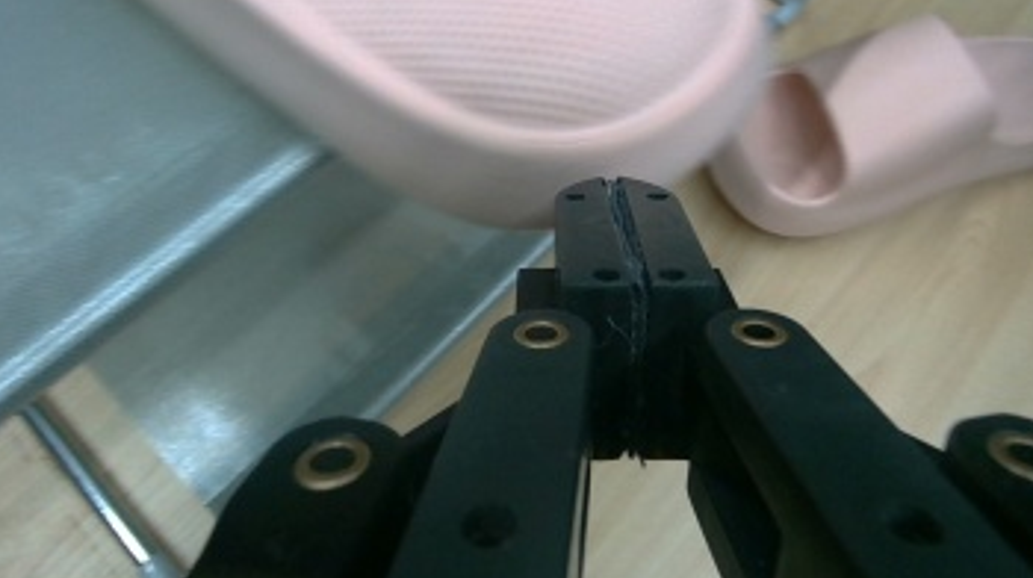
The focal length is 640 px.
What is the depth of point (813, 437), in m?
0.06
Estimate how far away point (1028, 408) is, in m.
0.33
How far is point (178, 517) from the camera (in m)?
0.28
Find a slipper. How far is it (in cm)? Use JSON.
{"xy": [919, 110], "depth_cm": 31.7}
